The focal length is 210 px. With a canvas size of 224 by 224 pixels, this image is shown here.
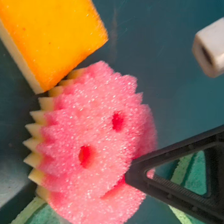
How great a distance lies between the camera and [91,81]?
14.4cm

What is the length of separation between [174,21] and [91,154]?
0.212 meters

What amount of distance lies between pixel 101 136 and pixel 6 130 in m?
0.064

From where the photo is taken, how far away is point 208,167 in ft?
0.547

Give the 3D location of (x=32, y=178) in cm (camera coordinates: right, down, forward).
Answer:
(-5.5, 4.3, 13.8)

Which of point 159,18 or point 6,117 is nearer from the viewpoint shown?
point 6,117

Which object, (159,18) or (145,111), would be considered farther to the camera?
(159,18)

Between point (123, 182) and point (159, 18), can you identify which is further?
point (159, 18)

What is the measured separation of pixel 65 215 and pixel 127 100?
8.4 centimetres

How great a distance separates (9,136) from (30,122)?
0.018 metres

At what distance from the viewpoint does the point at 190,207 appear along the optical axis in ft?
0.501

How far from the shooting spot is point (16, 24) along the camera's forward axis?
0.121 meters

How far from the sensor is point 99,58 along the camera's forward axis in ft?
0.634

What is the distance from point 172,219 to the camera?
26.0 centimetres

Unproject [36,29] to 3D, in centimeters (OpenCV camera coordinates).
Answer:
(-4.9, -4.9, 13.1)

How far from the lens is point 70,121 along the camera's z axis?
0.426ft

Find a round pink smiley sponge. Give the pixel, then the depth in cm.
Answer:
(94, 145), 13.9 cm

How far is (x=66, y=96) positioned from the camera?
13.1 centimetres
